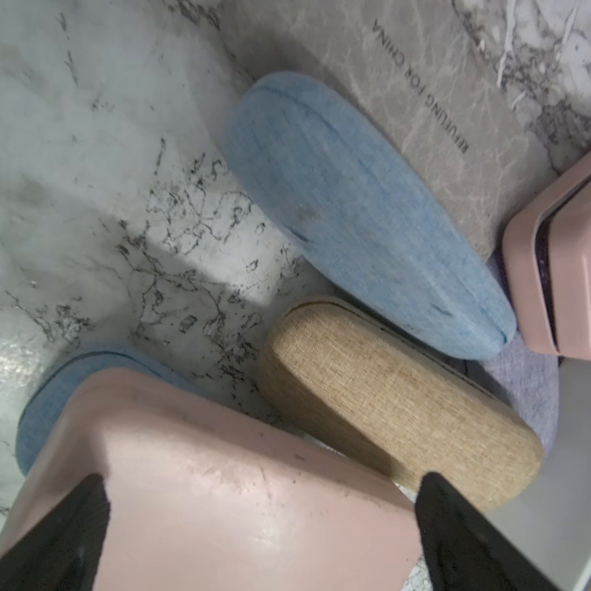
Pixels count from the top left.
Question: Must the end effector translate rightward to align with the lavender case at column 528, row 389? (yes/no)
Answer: yes

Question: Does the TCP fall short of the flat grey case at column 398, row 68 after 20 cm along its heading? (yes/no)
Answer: no

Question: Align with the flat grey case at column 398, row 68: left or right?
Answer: right

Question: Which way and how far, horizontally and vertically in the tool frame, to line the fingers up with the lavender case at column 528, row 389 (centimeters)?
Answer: right by 15.5 cm, then down by 5.3 cm

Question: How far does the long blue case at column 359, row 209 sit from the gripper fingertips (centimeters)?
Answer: 8.8 cm

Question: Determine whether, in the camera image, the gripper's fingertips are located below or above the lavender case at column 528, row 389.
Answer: below

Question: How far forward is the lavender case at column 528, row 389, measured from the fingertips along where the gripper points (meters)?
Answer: 0.095 m

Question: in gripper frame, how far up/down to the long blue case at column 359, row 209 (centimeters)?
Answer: up by 5.4 cm

